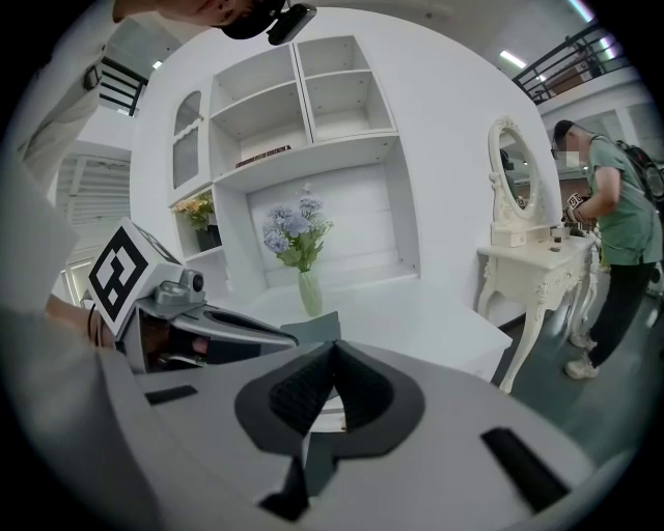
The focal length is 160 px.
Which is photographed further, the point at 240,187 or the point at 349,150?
the point at 240,187

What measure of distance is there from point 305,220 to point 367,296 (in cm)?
30.2

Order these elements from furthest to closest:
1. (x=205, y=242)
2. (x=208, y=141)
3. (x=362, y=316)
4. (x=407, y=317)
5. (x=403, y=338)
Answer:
(x=205, y=242), (x=208, y=141), (x=362, y=316), (x=407, y=317), (x=403, y=338)

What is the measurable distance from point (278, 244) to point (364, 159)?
568 millimetres

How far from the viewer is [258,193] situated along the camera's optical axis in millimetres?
704

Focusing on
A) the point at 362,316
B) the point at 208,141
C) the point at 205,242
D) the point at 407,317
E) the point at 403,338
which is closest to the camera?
the point at 403,338

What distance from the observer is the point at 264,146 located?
64.6cm

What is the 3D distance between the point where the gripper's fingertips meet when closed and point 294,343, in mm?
42

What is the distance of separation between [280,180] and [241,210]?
23.0cm

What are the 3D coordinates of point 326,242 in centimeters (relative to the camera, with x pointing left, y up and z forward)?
(3.9, 11.6, 74.8)

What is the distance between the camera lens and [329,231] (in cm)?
73.7

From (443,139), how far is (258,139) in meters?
0.967

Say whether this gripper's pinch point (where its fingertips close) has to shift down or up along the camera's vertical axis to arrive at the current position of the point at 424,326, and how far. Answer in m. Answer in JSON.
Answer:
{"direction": "down", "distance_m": 0.072}

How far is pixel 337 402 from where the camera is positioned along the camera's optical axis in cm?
16.7

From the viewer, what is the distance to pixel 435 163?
631mm

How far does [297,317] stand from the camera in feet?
1.415

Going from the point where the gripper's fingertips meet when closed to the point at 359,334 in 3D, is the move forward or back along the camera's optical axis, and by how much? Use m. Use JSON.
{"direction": "forward", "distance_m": 0.203}

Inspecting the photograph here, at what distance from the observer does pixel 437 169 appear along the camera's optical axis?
638mm

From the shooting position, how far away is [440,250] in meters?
0.737

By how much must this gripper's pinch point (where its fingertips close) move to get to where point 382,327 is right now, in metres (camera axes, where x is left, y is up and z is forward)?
(-0.110, -0.079, 0.212)

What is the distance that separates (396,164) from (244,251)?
0.722 metres

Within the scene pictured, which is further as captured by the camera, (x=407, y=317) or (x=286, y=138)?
(x=286, y=138)

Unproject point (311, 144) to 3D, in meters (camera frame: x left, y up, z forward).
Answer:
(0.073, 0.395, 0.433)

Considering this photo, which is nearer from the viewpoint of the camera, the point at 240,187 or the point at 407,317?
the point at 407,317

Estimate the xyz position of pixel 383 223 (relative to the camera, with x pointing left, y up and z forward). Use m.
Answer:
(-0.234, 0.204, 0.717)

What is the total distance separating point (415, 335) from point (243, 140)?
1088 millimetres

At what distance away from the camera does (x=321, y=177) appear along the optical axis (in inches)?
26.78
